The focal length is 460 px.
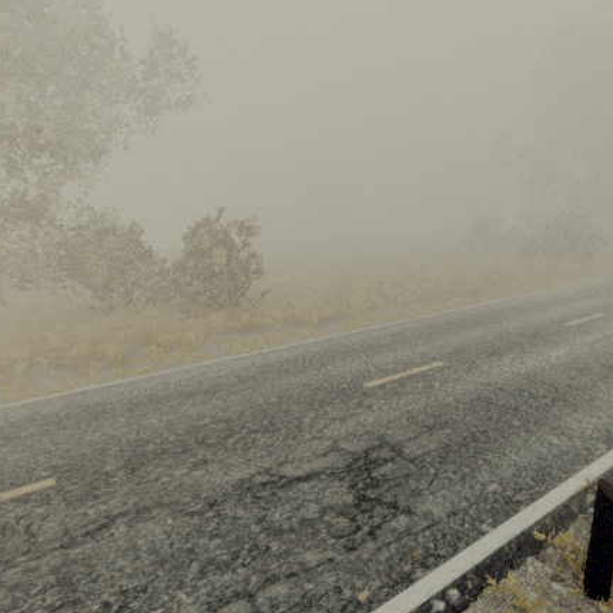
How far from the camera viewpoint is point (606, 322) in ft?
42.2

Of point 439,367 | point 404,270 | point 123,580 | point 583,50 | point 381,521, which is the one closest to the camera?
point 123,580

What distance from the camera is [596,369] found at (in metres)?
9.18

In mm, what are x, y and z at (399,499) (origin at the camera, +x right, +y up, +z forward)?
(1030, -2169, 5036)

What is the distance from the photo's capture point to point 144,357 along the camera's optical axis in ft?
36.9

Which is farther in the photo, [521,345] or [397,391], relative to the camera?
[521,345]

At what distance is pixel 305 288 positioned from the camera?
68.4 ft

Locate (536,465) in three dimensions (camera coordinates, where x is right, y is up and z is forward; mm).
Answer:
(2883, -2019, 5797)

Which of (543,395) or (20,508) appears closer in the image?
(20,508)

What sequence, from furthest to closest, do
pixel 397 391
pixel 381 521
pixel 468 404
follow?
pixel 397 391 → pixel 468 404 → pixel 381 521

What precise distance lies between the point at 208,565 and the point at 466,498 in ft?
9.54

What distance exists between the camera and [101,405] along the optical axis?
774cm

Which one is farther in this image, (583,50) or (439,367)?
(583,50)

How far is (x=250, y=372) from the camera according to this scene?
30.6ft

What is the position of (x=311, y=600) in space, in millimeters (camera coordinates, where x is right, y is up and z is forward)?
(35, -2473, 3690)

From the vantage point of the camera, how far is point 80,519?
4591 mm

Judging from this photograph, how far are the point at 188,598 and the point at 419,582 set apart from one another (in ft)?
6.57

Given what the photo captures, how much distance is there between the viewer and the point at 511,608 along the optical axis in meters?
3.82

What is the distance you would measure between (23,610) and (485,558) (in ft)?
13.4

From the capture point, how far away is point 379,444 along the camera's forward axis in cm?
623
